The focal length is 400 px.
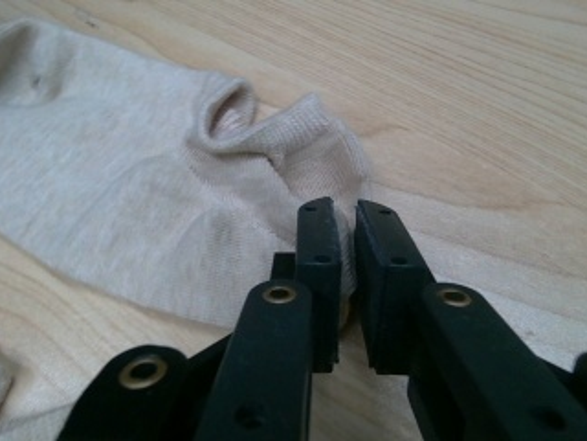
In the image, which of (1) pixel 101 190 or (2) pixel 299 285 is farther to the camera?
(1) pixel 101 190

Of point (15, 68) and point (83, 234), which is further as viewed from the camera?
point (15, 68)

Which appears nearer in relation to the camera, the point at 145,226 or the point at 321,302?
the point at 321,302

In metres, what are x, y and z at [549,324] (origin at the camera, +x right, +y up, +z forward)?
(0.067, -0.027, 0.100)

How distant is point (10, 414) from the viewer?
100 mm

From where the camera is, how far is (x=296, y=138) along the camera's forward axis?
0.373ft

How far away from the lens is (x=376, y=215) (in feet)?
0.295

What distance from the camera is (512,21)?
0.158 metres

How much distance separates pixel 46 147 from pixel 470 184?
0.426 feet

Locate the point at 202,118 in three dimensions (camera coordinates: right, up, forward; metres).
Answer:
(-0.027, 0.031, 0.121)

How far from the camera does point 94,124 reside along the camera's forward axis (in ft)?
0.426

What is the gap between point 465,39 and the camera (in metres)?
0.155

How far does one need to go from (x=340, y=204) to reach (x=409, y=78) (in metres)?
0.068

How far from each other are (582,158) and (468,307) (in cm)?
9.4

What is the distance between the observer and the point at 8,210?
0.111m

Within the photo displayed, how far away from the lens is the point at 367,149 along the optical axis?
12.9 cm

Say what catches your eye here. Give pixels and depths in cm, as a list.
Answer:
- ankle sock (107, 184): 11.2 cm

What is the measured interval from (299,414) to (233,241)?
57mm
